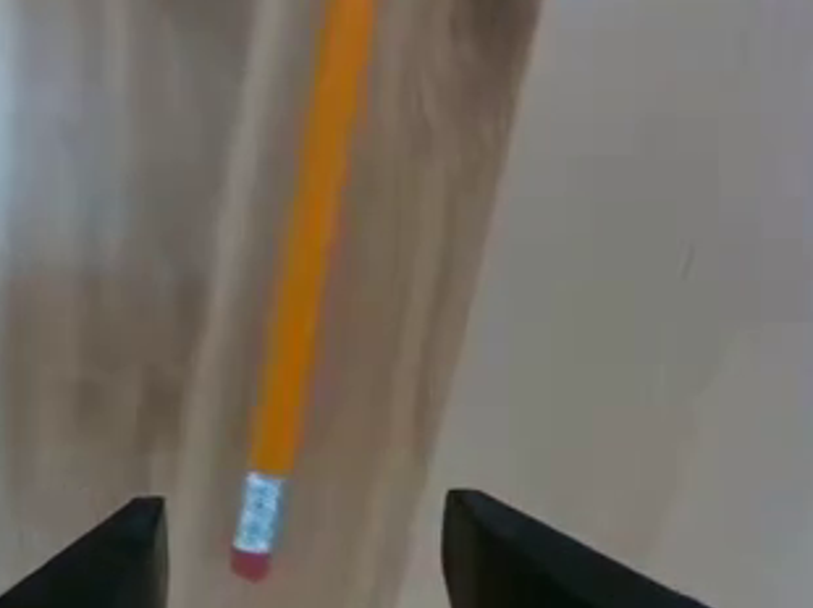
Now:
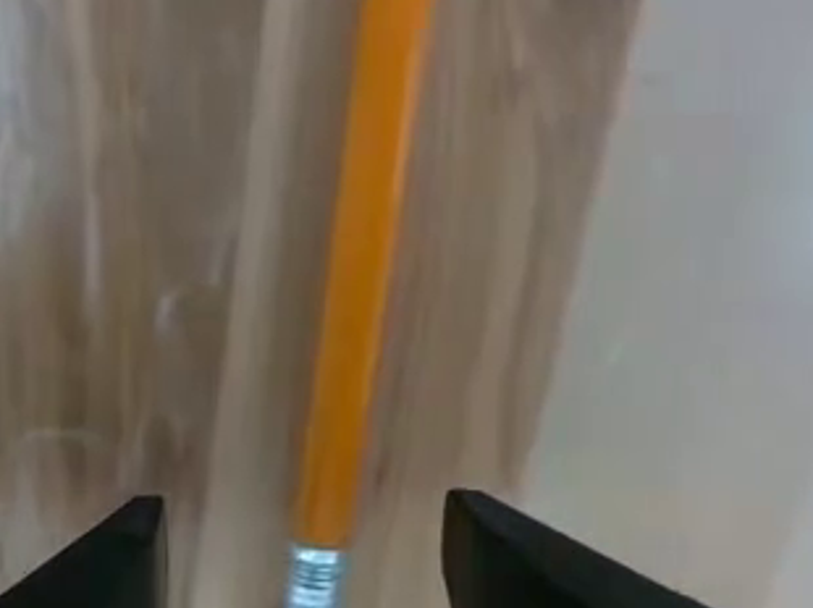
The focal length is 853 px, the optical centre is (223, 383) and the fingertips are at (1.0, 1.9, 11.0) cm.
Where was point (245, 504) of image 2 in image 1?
[212, 442]
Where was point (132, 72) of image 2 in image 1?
[153, 109]
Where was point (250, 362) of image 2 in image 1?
[221, 332]
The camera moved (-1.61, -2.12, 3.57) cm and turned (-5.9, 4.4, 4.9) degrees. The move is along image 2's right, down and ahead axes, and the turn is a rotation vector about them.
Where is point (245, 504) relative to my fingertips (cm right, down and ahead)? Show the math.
Same point in image 1: (212, 442)
Lens distortion: small
Without the rotation = (212, 442) rotated by (5.9, -4.4, -4.9) degrees = (148, 358)
Shift in y = 358 − 504 = -146 px
Pixels from centre = 358 − 383 = -25 px
Depth = (focal length × move down − pixels from centre × move ahead) / shift = (853 × (-2.12) − (-25) × 3.57) / (-146) = (-1808.36 − (-89.25)) / (-146) = -1719.11 / (-146) = 11.8 cm
Right of the camera = (x − centre x) × depth / focal length = (245 − 223) × 11.8 / 853 = 0.3 cm
Down from the camera = (y − centre y) × depth / focal length = (504 − 383) × 11.8 / 853 = 1.7 cm
Offset = (right, down, depth) − fingertips = (0.3, 1.7, 11.8) − (1.0, 1.9, 11.0) = (-0.7, -0.2, 0.8) cm
Between the fingers? maybe
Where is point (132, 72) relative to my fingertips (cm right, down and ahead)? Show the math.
Same point in image 1: (153, 109)
Lens distortion: small
Without the rotation = (153, 109) rotated by (5.9, -4.4, -4.9) degrees = (54, 15)
Shift in x = 54 − 132 = -78 px
Pixels from centre = 54 − 223 = -169 px
Depth = (focal length × move right − pixels from centre × move ahead) / shift = (853 × (-1.61) − (-169) × 3.57) / (-78) = (-1373.33 − (-603.33)) / (-78) = -770 / (-78) = 9.9 cm
Right of the camera = (x − centre x) × depth / focal length = (132 − 223) × 9.9 / 853 = -1.1 cm
Down from the camera = (y − centre y) × depth / focal length = (72 − 383) × 9.9 / 853 = -3.6 cm
Offset = (right, down, depth) − fingertips = (-1.1, -3.6, 9.9) − (1.0, 1.9, 11.0) = (-2.1, -5.5, -1.1) cm
Between the fingers? no
